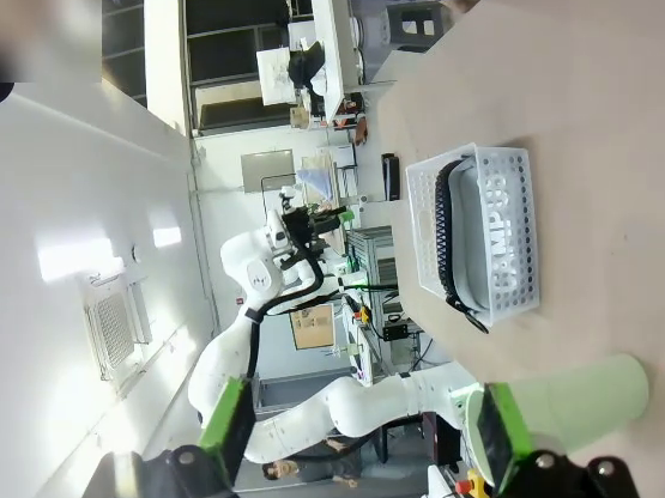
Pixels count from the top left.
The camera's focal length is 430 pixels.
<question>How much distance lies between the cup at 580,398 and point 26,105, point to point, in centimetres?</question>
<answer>283.8 centimetres</answer>
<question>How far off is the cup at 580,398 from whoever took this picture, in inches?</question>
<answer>11.4 inches</answer>
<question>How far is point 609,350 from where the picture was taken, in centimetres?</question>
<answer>35.7 centimetres</answer>
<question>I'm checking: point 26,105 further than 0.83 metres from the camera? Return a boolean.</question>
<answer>True</answer>
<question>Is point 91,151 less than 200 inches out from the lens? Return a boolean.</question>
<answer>True</answer>
